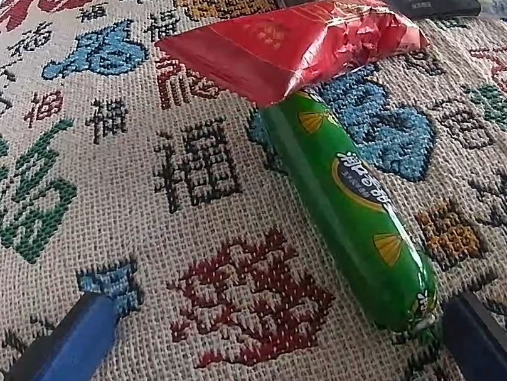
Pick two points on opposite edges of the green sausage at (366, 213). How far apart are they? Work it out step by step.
True size ≈ 2.2 cm
Opposite edges: (322, 239), (391, 200)
Size in pixels = √((391 - 322)² + (239 - 200)²) = 79 px
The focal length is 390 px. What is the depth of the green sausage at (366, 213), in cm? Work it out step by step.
Depth = focal length · true size / size in pixels = 390 · 2.2 / 79 = 10.9 cm
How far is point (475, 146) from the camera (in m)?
0.145
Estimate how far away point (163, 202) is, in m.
0.130
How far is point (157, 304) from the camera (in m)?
0.111
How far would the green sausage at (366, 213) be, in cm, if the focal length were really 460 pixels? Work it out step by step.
Depth = focal length · true size / size in pixels = 460 · 2.2 / 79 = 12.8 cm
